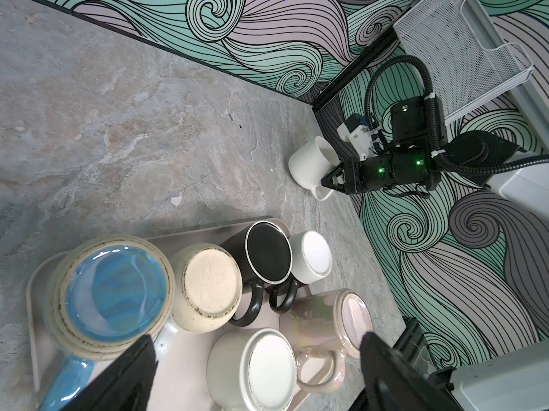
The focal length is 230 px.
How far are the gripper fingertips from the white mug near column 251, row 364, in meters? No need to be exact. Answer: 0.18 meters
